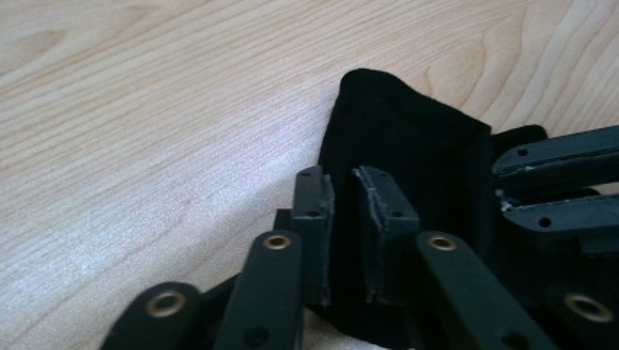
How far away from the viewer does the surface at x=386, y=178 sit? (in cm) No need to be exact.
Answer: 9 centimetres
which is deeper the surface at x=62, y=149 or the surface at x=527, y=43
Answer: the surface at x=527, y=43
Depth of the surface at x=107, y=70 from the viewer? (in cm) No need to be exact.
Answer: 12 centimetres
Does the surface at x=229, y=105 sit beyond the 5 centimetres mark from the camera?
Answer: yes
